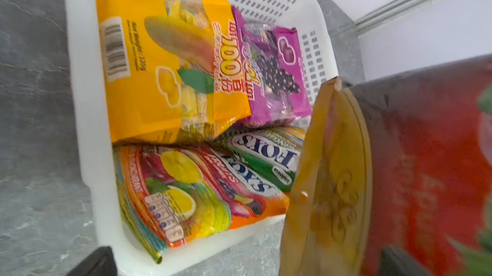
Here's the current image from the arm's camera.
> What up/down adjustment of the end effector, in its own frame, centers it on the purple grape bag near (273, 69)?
37 millimetres down
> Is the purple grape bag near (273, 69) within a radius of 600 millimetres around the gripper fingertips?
yes
